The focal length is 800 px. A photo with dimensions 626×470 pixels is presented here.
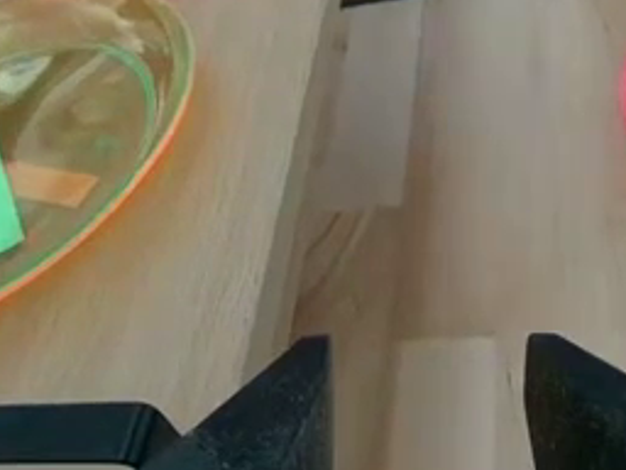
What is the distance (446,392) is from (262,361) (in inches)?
6.15

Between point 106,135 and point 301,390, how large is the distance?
0.177 m

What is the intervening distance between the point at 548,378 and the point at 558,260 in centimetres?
26.6

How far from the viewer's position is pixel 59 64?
27.7 centimetres

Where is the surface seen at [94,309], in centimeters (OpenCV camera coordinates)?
(-5.4, 1.8, 20.0)

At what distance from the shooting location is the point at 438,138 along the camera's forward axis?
0.418m

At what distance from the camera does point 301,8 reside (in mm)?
265

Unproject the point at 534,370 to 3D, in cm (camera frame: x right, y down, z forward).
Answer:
(2.8, 1.7, 10.0)

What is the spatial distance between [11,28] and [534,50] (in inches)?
11.09

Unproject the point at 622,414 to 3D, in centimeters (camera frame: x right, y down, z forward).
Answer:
(3.1, 1.8, 7.7)

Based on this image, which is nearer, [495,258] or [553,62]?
[495,258]

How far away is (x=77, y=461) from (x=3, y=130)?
0.511 ft

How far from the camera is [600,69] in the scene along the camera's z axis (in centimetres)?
41.7

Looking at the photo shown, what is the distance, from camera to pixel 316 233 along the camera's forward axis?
399 millimetres

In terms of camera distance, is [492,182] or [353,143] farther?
[353,143]

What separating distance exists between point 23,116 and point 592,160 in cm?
25.7

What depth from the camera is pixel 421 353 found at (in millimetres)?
336

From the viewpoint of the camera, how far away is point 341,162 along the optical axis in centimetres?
42.8

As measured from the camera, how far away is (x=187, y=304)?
193 mm

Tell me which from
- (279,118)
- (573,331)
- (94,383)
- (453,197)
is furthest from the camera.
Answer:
(453,197)

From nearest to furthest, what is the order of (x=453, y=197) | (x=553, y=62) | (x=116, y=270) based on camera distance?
(x=116, y=270), (x=453, y=197), (x=553, y=62)

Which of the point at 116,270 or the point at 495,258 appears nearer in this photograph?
the point at 116,270

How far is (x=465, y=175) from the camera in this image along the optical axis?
15.57 inches
